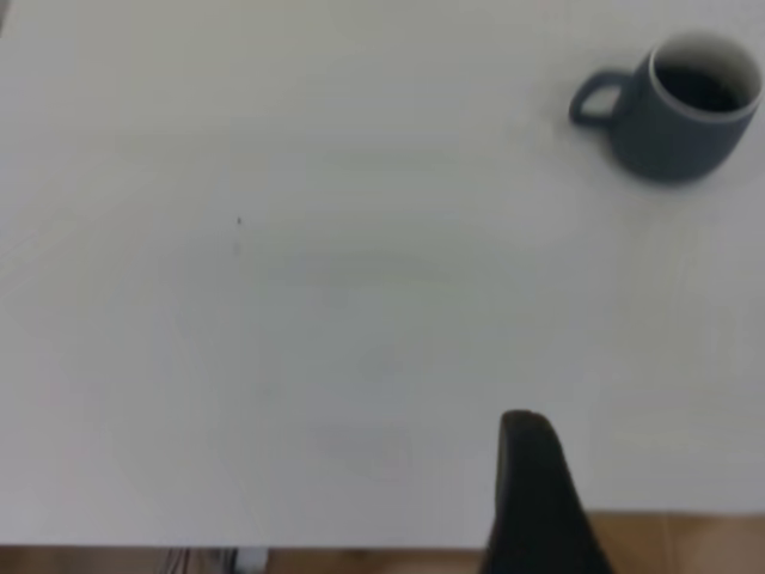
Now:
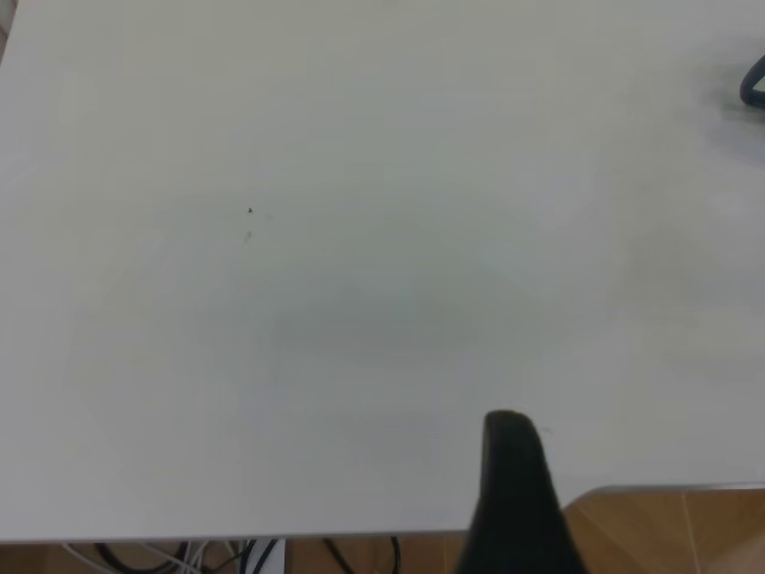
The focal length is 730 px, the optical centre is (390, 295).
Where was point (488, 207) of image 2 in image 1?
[481, 224]
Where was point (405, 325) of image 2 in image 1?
[395, 342]
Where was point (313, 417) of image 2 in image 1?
[301, 431]
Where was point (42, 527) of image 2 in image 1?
[33, 532]
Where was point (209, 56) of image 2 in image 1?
[206, 56]
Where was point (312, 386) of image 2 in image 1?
[301, 400]
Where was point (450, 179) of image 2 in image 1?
[444, 194]
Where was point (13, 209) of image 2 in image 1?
[6, 209]
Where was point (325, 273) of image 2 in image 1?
[317, 285]
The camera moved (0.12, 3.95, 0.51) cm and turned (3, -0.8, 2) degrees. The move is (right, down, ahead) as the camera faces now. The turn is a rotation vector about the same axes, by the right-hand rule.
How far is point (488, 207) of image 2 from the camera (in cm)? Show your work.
Match in image 1: (481, 224)
Lens distortion: small
With the camera's turn undone = (481, 224) rotated by (-3, 0.8, -2) degrees = (489, 259)
Shift in y = 259 - 207 = 52 px
Pixels from centre = 259 - 295 = -36 px
Depth = (focal length · move down - pixels from centre · move ahead) / shift = (730 · 3.95 - (-36) · 0.51) / 52 = (2883.5 - (-18.36)) / 52 = 2901.86 / 52 = 55.8 cm
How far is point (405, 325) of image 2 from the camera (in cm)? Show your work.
Match in image 1: (395, 342)
Lens distortion: small
With the camera's turn undone = (395, 342) rotated by (-3, 0.8, -2) degrees = (408, 380)
Shift in y = 380 - 325 = 55 px
Pixels from centre = 380 - 295 = 85 px
Depth = (focal length · move down - pixels from centre · move ahead) / shift = (730 · 3.95 - 85 · 0.51) / 55 = (2883.5 - 43.35) / 55 = 2840.15 / 55 = 51.6 cm
